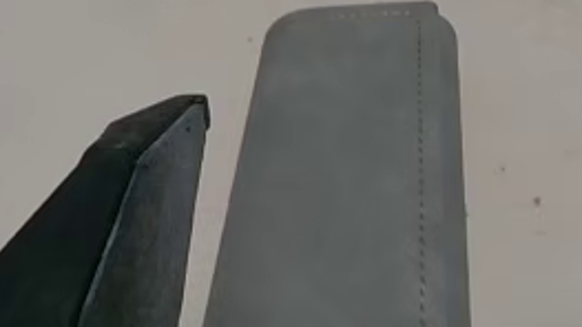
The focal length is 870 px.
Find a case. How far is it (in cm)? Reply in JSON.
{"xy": [346, 226], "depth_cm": 19.6}
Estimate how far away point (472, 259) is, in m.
0.216
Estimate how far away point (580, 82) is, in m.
0.262
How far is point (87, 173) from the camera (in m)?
0.094
